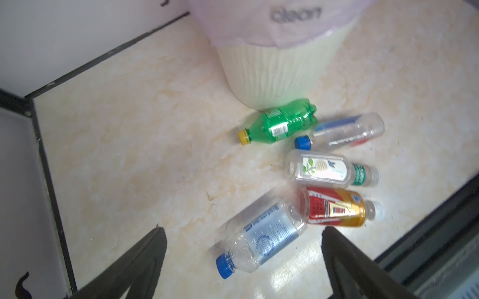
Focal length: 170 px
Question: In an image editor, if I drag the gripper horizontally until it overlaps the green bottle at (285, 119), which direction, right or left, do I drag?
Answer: right

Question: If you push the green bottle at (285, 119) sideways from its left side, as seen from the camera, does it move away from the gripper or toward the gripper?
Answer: away from the gripper

